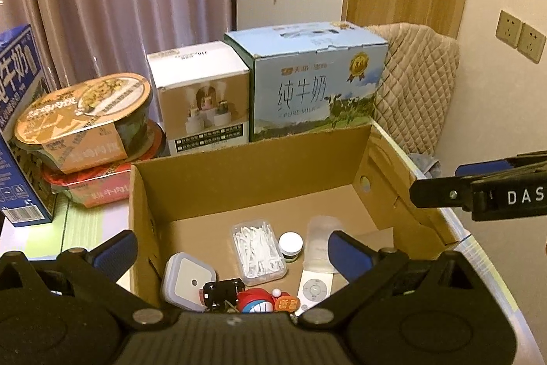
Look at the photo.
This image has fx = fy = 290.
The white-lidded jar — how wide is it in reality? Answer in a sentence. I'd say 3.3 cm.
